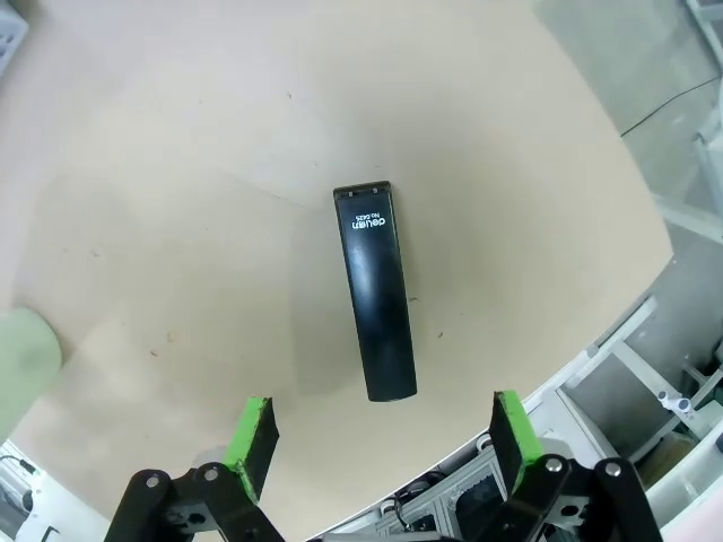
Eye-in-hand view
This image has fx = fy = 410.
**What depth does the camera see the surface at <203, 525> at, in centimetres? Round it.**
10 centimetres.

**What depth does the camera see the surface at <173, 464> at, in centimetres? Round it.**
31 centimetres.

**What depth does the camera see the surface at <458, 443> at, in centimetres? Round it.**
30 centimetres.

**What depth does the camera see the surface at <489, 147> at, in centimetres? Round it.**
22 centimetres.

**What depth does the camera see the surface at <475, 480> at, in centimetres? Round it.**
129 centimetres.

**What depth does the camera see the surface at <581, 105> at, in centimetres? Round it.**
21 centimetres.

